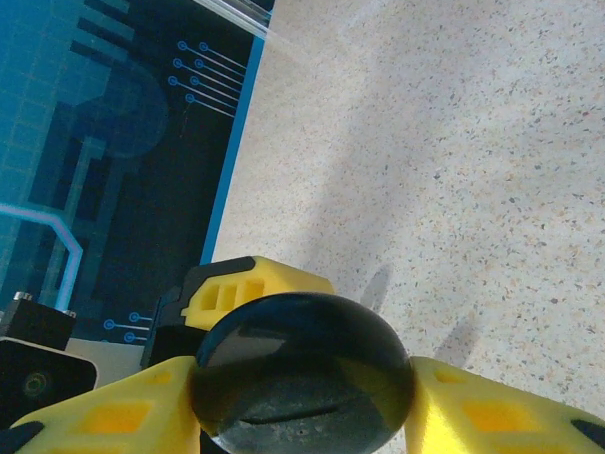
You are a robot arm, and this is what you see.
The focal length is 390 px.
Quick one: depth of the surface at (120, 165) (cm)? Return JSON.
=> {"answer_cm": 69.4}
Quick one: depth of the surface at (244, 168) (cm)? Return JSON.
=> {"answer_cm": 68.3}
Quick one: depth of the surface at (454, 190) (cm)? Return JSON.
=> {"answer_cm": 31.6}
Quick one: depth of the surface at (517, 42) (cm)? Return JSON.
=> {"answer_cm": 30.5}
